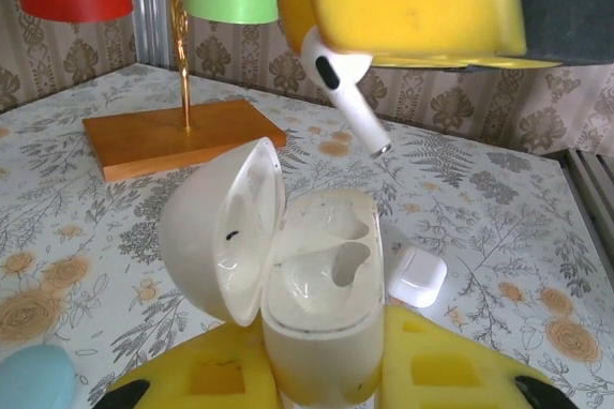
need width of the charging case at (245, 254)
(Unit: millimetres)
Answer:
44 millimeters
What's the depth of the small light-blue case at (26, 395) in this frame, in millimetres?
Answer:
214 millimeters
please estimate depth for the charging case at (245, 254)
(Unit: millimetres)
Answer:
75 millimeters
